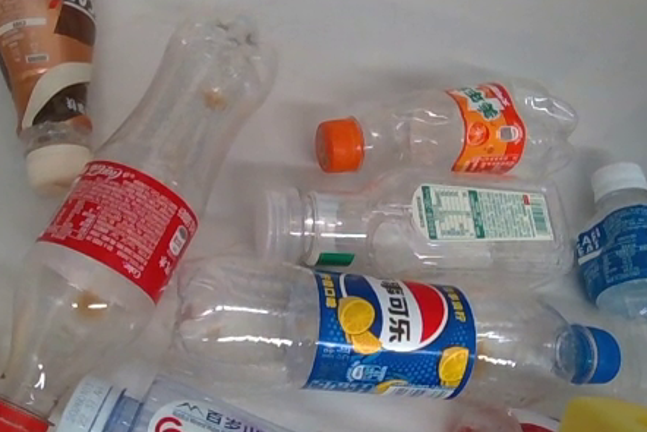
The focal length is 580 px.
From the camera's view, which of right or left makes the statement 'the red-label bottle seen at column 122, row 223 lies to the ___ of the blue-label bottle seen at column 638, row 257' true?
Left
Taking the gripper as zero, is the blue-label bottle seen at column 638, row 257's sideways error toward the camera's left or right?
Right
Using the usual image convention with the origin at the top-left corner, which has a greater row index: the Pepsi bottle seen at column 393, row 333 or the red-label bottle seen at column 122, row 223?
The Pepsi bottle
